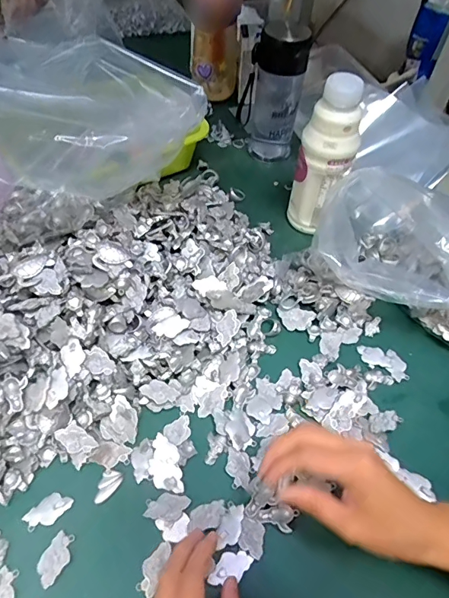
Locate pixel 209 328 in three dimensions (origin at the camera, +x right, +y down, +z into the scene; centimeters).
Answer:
(-1.6, 3.1, 46.6)

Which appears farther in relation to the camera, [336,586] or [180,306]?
[180,306]

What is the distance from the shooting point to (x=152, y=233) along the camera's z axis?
1.576 ft

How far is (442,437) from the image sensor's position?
0.43 meters

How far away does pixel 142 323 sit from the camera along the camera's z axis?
0.46m

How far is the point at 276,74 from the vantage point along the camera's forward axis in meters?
0.59

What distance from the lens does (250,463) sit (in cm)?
40.3

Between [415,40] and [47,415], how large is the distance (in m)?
2.09

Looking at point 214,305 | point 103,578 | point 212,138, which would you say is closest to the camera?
point 103,578

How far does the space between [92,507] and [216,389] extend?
150mm

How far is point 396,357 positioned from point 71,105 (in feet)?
1.31

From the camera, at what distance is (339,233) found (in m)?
0.44

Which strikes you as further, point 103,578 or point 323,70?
point 323,70

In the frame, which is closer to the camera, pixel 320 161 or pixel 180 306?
pixel 180 306

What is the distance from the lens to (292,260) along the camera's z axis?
557mm

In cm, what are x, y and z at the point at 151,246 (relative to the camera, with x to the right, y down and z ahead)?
(-8.0, -5.7, 47.8)

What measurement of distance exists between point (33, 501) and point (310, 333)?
0.32m

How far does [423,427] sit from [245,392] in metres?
0.18

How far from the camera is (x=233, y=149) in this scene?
709 mm

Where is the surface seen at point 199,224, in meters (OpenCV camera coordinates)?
(-0.030, -0.089, 0.525)

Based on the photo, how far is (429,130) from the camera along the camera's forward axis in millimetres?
643

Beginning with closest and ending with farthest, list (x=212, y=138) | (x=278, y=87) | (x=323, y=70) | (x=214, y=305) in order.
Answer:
(x=214, y=305)
(x=278, y=87)
(x=212, y=138)
(x=323, y=70)

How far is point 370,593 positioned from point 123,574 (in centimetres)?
19.8
